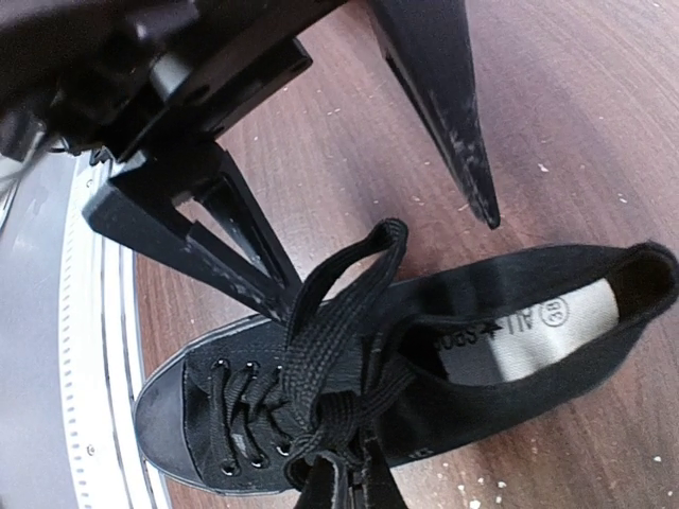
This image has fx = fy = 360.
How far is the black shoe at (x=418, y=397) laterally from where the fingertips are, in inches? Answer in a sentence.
The TCP must translate sideways to align with the black shoe at (x=418, y=397), by 0.9 in right.
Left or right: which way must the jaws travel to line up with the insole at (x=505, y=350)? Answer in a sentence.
The lateral correction needed for the insole at (x=505, y=350) is to the right.
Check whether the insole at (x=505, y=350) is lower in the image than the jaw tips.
No.
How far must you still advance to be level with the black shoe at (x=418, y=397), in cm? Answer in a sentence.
Along where the gripper points, the separation between its tips and the black shoe at (x=418, y=397) is 1.9 cm.
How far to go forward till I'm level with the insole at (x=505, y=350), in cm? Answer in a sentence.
The forward distance from the fingertips along the tool axis to the insole at (x=505, y=350) is 4.4 cm.
